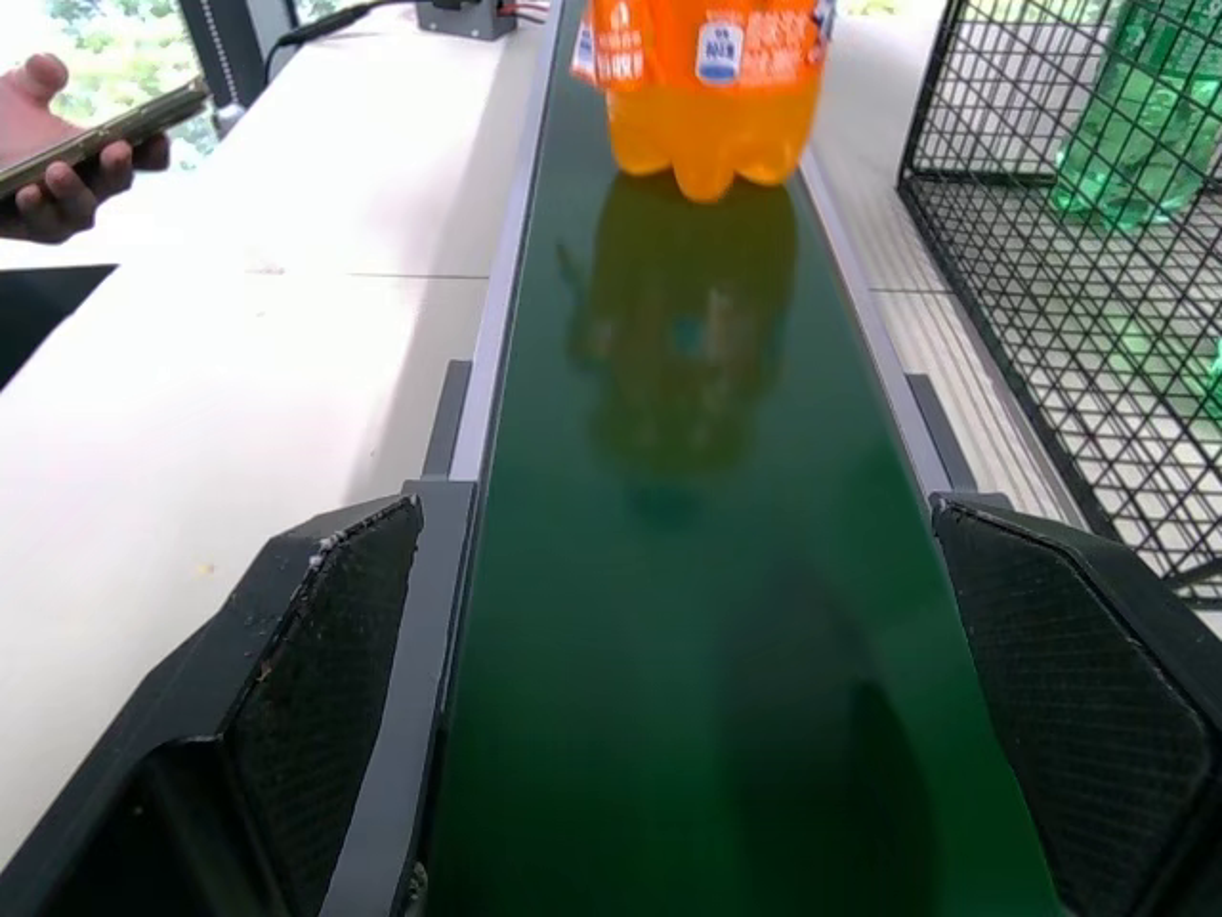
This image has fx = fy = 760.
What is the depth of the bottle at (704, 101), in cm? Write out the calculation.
Actual size ≈ 6.1 cm
Opposite edges: (606, 101), (816, 101)
Apparent size = 816 - 606 = 210 px
Distance = focal length · actual size / apparent size = 760 · 6.1 / 210 = 22.1 cm
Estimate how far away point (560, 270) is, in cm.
19.7
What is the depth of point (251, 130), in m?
0.425
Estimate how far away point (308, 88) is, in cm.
46.4
